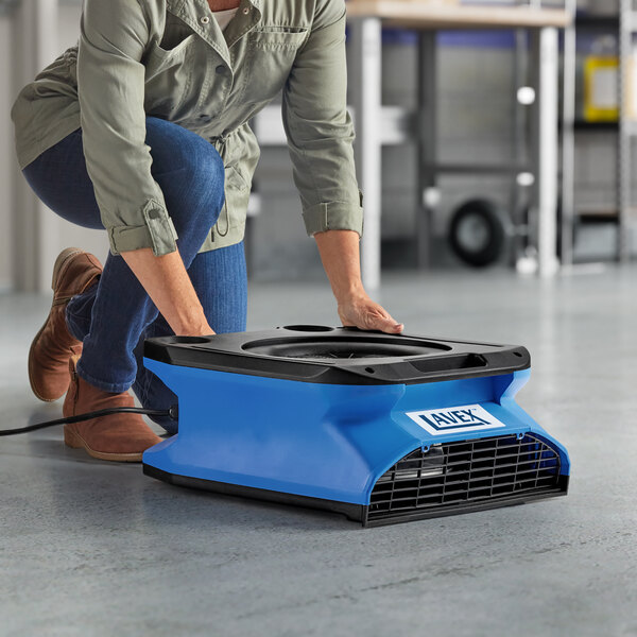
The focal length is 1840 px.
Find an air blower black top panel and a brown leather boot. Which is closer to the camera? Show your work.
Air blower black top panel: pixel (339, 357), depth ≈ 248.7 cm
Brown leather boot: pixel (55, 325), depth ≈ 290.1 cm
Depths: 248.7 < 290.1
Closer: air blower black top panel
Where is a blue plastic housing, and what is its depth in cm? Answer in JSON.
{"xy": [319, 428], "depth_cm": 222.4}
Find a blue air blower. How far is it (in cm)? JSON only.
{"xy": [354, 424], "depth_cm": 222.6}
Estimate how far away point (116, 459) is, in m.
2.566
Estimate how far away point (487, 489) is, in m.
2.300
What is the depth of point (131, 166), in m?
2.367
